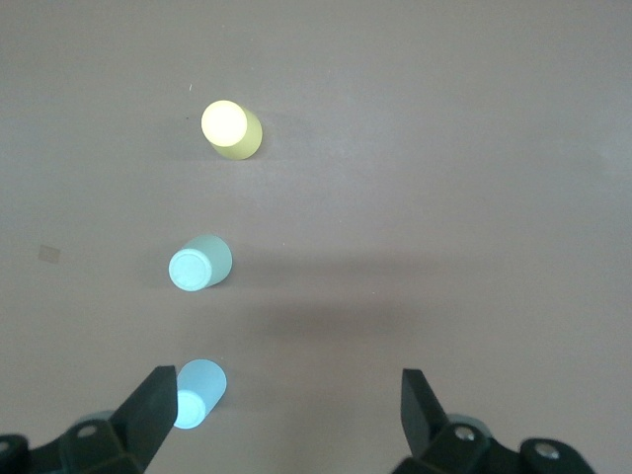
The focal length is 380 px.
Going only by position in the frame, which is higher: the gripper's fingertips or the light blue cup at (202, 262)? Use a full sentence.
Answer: The light blue cup at (202, 262) is higher in the frame.
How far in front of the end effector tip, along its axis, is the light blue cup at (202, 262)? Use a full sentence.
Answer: The fingertips would draw level with the light blue cup at (202, 262) after a forward move of 32.8 centimetres.
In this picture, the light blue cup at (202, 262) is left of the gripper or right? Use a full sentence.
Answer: Aligning the TCP with the light blue cup at (202, 262) requires a shift to the left.
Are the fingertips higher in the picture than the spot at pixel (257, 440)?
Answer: Yes.
